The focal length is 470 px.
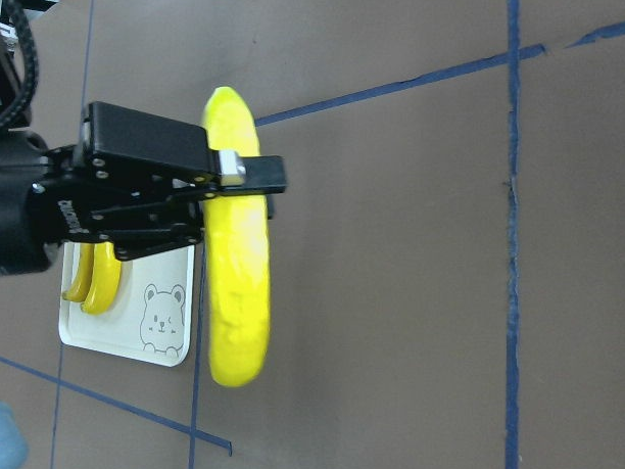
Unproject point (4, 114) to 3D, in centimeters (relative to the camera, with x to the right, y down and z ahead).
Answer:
(-16.9, -6.6, 25.8)

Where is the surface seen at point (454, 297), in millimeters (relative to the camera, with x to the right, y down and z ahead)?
(125, 55, 414)

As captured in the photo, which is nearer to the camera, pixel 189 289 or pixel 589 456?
pixel 589 456

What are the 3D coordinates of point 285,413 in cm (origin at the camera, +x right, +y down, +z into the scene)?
(-3.0, 19.8, 52.2)

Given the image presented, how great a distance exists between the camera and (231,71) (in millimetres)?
640

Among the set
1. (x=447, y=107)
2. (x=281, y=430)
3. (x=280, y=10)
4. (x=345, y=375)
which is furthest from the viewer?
(x=280, y=10)

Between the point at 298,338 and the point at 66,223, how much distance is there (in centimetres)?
30.4

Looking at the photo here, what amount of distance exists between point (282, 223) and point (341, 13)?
24.4 cm

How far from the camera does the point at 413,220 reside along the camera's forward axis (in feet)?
1.464

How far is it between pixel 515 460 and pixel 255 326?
0.244 meters

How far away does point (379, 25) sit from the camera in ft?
1.617

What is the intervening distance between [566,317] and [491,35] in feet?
0.811

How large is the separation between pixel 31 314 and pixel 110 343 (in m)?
0.331

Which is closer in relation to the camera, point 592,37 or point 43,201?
point 43,201

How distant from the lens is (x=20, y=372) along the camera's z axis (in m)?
0.978

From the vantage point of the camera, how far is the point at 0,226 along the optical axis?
0.249 metres

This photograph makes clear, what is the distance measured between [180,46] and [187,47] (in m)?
0.020

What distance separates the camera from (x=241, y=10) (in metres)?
0.638

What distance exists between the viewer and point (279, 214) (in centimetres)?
55.7

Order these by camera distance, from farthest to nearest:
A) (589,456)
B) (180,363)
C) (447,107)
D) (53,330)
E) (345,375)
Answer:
(53,330), (180,363), (345,375), (447,107), (589,456)

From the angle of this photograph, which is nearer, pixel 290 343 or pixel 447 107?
pixel 447 107

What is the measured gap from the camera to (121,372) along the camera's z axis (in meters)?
0.739

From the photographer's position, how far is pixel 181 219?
11.40 inches
